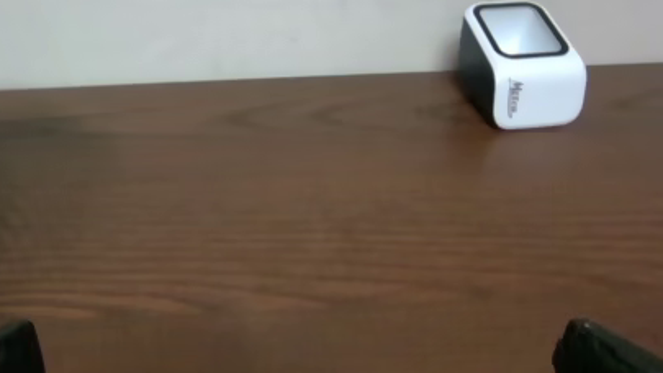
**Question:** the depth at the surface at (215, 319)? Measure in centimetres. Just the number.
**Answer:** 31.5

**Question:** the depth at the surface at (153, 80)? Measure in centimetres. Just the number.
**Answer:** 60.0

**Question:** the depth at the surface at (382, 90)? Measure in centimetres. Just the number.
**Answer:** 58.4

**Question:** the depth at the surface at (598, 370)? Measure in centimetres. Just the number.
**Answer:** 8.7

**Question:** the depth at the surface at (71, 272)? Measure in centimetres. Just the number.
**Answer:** 34.5

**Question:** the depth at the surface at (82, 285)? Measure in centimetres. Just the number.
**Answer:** 33.5

